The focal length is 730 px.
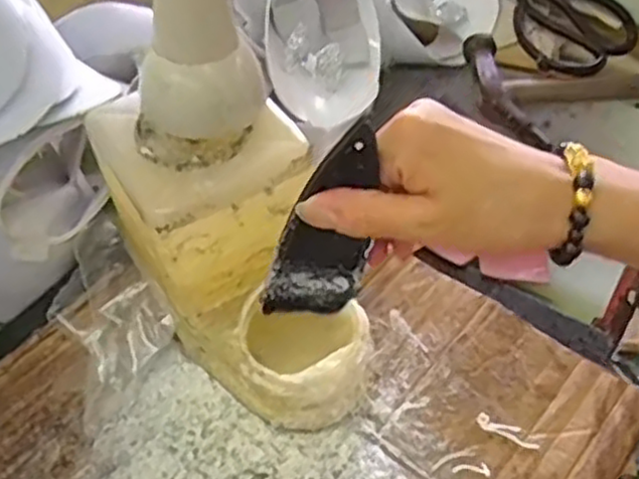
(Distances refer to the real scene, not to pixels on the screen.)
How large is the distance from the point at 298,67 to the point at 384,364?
229 mm

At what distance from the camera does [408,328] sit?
0.46 m

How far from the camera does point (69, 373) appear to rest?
45.5 cm

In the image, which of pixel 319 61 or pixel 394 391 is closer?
pixel 394 391

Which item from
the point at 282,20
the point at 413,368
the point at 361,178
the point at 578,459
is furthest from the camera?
the point at 282,20

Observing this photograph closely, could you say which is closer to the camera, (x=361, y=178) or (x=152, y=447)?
(x=361, y=178)

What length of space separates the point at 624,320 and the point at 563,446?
0.458ft

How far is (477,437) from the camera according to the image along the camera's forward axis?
41.4 centimetres

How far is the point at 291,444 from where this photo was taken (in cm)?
41.6

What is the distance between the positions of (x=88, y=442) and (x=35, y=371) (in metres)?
0.06

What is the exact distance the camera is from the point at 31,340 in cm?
47.3

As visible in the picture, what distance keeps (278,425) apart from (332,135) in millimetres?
209

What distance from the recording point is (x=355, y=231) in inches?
12.84

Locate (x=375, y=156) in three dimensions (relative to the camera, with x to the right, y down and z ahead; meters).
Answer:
(0.024, -0.036, 0.315)

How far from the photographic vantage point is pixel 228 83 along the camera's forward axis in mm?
404

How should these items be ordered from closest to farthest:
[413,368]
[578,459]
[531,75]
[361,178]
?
1. [361,178]
2. [578,459]
3. [413,368]
4. [531,75]

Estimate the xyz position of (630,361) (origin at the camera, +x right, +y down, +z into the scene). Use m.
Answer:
(0.555, 0.218, 1.287)

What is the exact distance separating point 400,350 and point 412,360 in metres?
0.01

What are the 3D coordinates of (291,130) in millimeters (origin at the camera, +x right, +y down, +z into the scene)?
(-16, -62, 417)

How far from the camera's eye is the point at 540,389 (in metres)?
0.43

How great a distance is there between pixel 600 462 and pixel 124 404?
10.80 inches

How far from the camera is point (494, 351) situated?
17.39 inches

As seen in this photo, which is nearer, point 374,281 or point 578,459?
point 578,459
